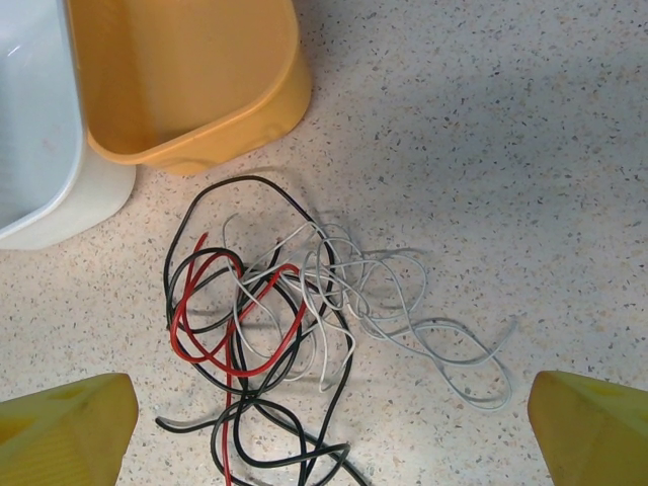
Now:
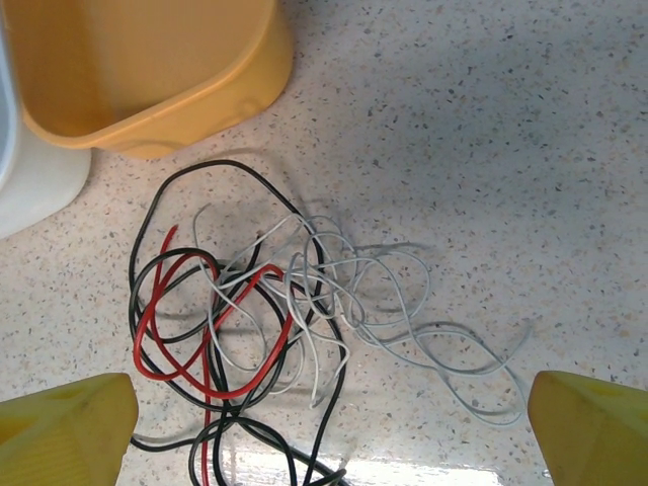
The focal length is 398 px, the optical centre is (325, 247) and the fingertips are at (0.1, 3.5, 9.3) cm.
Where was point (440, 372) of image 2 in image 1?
[436, 362]
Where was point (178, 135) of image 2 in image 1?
[212, 154]
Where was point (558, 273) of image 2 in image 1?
[540, 275]
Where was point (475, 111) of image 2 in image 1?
[467, 136]
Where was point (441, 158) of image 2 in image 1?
[438, 175]
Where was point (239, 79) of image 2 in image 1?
[266, 108]
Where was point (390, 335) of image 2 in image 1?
[392, 329]
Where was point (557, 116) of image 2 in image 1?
[538, 140]
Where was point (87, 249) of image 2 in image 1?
[128, 253]
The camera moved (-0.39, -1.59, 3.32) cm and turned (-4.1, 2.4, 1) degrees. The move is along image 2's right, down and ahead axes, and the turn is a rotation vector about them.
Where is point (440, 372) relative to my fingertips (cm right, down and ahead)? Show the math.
Match in image 1: (436, 362)
Lens distortion: small
Corrected for the turn = (436, 362) rotated by (4.1, -2.4, -1) degrees = (418, 329)
Shift in y = 329 - 372 = -43 px
Pixels from centre = 329 - 247 = 82 px
Depth = (focal length × move down - pixels from centre × move ahead) / shift = (398 × (-1.59) - 82 × 3.32) / (-43) = (-632.82 - 272.24) / (-43) = -905.06 / (-43) = 21.0 cm
Right of the camera = (x - centre x) × depth / focal length = (440 - 325) × 21.0 / 398 = 6.1 cm
Down from the camera = (y - centre y) × depth / focal length = (372 - 247) × 21.0 / 398 = 6.6 cm
From the fingertips = (right, down, depth) - fingertips = (6.1, 6.6, 21.0) - (0.1, 3.5, 9.3) = (6.0, 3.1, 11.7) cm
Would closing now pinch that exact spot? no
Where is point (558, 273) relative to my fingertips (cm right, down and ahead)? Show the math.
Match in image 1: (540, 275)
Lens distortion: small
Corrected for the turn = (540, 275) rotated by (4.1, -2.4, -1) degrees = (519, 243)
Shift in x = 519 - 558 = -39 px
Pixels from centre = 519 - 325 = 194 px
Depth = (focal length × move right - pixels from centre × move ahead) / shift = (398 × (-0.39) - 194 × 3.32) / (-39) = (-155.22 - 644.08) / (-39) = -799.3 / (-39) = 20.5 cm
Right of the camera = (x - centre x) × depth / focal length = (558 - 325) × 20.5 / 398 = 12.0 cm
Down from the camera = (y - centre y) × depth / focal length = (273 - 247) × 20.5 / 398 = 1.3 cm
From the fingertips = (right, down, depth) - fingertips = (12.0, 1.3, 20.5) - (0.1, 3.5, 9.3) = (11.9, -2.2, 11.2) cm
Would closing now pinch that exact spot? no
